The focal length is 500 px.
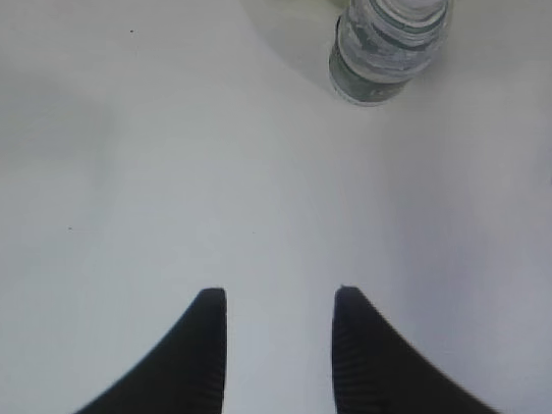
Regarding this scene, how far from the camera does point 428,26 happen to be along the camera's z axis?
0.249 metres

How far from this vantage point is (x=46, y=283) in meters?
0.398

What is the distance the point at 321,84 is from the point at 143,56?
0.143 m

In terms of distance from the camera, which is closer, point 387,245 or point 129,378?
point 129,378

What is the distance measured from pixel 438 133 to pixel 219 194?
175 millimetres

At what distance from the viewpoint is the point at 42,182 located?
0.398m

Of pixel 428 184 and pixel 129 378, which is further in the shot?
pixel 428 184

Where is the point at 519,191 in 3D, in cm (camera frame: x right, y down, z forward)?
(18.4, -1.2, 38.3)

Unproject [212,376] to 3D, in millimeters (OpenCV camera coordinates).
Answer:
(-12, 33, 99)

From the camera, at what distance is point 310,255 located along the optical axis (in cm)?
38.9

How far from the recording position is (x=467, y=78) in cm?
38.5

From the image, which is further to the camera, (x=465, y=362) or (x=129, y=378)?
(x=465, y=362)

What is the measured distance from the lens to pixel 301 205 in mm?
389

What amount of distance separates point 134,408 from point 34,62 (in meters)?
0.396

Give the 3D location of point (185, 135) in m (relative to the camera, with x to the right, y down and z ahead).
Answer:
(-0.071, -0.057, 0.393)

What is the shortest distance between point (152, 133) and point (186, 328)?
1.047 feet

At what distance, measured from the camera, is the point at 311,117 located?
1.276 feet

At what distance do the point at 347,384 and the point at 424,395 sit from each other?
0.029 meters

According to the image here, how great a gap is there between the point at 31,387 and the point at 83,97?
232mm

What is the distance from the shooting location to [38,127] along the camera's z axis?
0.398 m

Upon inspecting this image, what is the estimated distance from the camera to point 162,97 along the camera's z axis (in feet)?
1.291
